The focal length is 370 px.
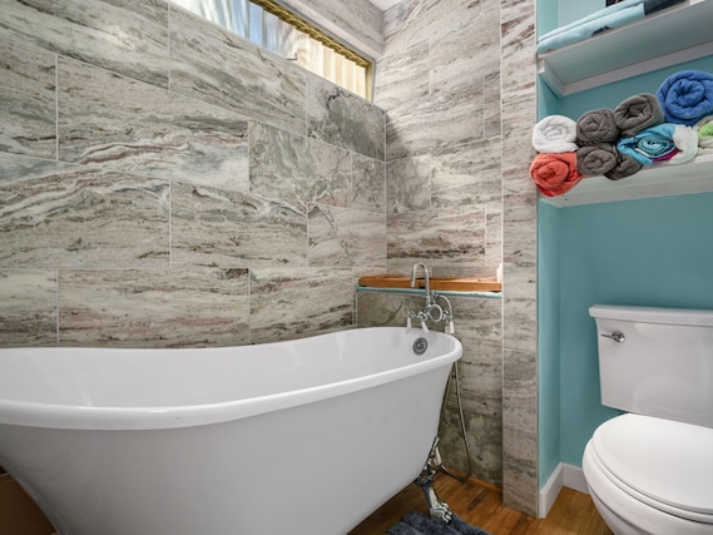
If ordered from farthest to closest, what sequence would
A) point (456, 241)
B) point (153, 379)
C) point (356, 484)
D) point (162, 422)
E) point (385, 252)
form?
point (385, 252), point (456, 241), point (153, 379), point (356, 484), point (162, 422)

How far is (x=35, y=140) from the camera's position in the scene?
51.4 inches

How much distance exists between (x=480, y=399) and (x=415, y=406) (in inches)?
23.5

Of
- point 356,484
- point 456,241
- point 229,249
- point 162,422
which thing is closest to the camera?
point 162,422

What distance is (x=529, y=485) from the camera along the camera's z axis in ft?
4.84

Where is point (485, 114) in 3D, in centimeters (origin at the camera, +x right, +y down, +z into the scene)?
(71, -84, 197)

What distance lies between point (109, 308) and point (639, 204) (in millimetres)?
2172

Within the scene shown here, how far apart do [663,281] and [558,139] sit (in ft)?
2.41

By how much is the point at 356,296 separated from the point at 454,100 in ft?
4.24

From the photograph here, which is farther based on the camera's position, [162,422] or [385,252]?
[385,252]

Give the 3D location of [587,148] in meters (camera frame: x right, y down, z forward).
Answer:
(0.81, -0.42, 1.25)

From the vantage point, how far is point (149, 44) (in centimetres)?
152

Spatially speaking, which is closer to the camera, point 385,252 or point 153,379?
point 153,379

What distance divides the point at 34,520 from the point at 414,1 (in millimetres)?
3053

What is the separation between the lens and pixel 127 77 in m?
1.47

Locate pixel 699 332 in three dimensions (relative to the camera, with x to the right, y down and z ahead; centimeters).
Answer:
(117, 22, 120)

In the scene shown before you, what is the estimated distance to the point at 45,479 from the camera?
79 centimetres

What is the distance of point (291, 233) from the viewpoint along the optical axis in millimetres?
1971

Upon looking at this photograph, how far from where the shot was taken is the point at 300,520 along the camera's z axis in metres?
0.96

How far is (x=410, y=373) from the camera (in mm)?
1143

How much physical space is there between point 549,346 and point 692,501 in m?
0.81

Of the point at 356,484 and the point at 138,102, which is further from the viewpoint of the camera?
the point at 138,102

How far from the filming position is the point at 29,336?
1.30 metres
